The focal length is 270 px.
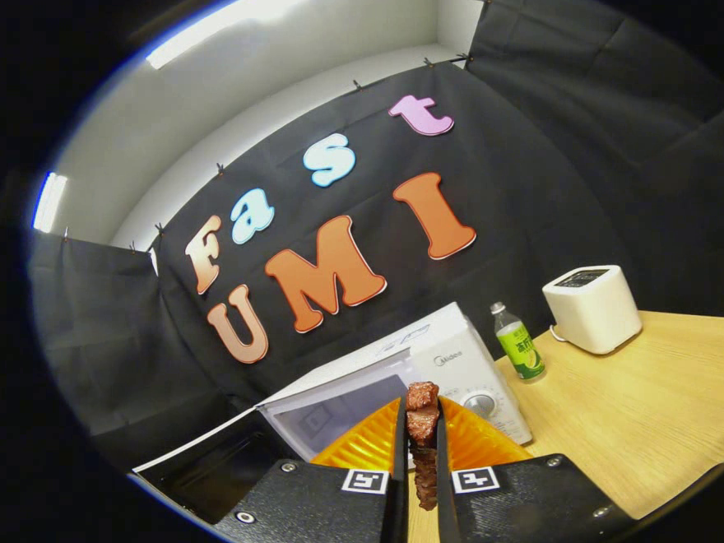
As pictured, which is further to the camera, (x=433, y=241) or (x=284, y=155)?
(x=284, y=155)

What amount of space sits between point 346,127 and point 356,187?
1.086 feet

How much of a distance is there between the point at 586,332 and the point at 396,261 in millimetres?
557

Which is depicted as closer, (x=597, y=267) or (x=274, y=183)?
(x=597, y=267)

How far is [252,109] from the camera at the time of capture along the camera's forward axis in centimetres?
120.7

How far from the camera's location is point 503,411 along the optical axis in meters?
0.243

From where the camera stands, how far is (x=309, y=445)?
394 mm

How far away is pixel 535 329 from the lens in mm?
635

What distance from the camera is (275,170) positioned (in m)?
0.949

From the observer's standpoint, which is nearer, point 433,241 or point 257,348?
point 433,241

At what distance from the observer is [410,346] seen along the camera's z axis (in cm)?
31.0

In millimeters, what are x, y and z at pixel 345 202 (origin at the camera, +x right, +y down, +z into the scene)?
(-59, -255, 839)

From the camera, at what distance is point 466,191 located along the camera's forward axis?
731 millimetres

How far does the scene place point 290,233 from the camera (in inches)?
34.86

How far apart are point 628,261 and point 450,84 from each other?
103.6cm

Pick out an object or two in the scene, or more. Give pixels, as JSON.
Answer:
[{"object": "wooden table", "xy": [653, 406]}]

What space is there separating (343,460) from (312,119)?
1218 millimetres

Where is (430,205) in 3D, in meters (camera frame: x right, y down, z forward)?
(0.203, -0.232, 0.759)
